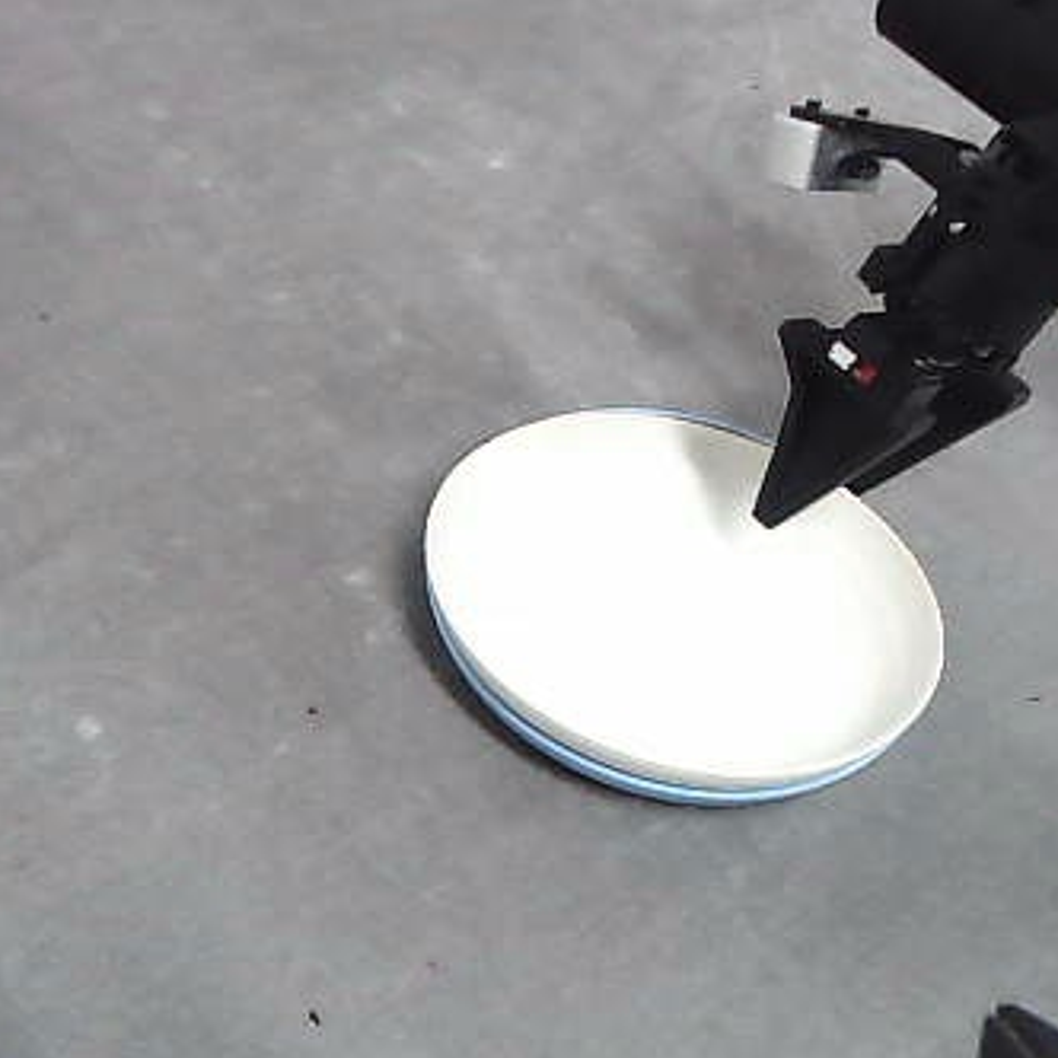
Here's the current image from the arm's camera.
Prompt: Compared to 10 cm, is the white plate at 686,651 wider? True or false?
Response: true

